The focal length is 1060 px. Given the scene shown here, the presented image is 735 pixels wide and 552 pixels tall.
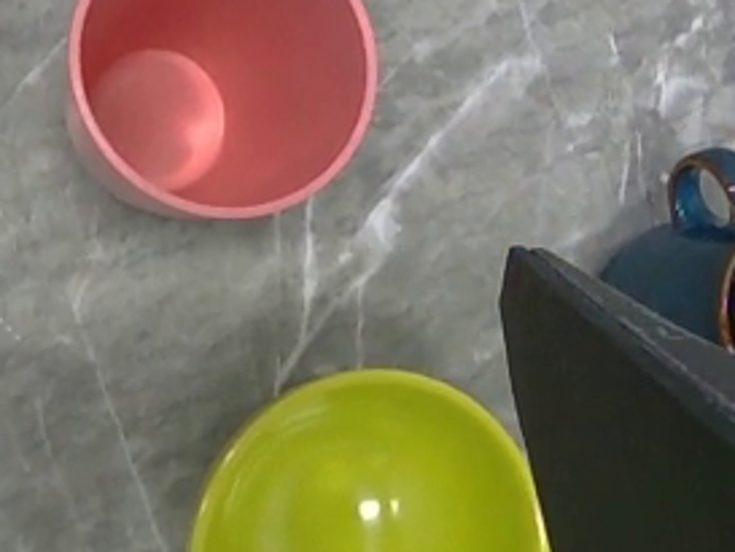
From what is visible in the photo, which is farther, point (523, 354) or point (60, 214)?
point (60, 214)

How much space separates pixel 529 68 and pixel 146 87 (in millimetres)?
149

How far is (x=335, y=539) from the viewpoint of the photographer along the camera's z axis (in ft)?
1.158

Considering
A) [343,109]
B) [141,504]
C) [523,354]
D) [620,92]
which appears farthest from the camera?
[620,92]

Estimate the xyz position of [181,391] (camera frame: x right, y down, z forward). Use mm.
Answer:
(-63, 39, 357)

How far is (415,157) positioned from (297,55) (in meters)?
0.095

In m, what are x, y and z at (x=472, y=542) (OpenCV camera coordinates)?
(0.032, 0.083, 0.353)

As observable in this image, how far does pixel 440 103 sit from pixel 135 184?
0.566 ft

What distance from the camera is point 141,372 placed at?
0.352m

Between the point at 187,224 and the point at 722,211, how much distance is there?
0.207 meters

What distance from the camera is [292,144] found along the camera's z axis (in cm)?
30.6

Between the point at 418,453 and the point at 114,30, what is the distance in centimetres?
16.4

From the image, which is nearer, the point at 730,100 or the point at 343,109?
the point at 343,109

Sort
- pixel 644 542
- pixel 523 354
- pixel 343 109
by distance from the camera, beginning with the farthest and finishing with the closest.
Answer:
pixel 343 109 → pixel 523 354 → pixel 644 542

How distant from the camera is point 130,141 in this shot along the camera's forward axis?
1.144ft

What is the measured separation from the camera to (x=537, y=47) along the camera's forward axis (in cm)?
40.8

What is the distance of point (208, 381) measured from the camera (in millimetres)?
361

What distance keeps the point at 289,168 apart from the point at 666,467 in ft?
0.670

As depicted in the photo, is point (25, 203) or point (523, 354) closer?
point (523, 354)

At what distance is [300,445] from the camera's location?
1.107 ft

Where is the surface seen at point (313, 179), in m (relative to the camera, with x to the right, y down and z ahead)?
(-0.014, -0.024, 0.262)

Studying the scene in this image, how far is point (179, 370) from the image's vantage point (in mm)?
357

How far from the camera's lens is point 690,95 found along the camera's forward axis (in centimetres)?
43.3
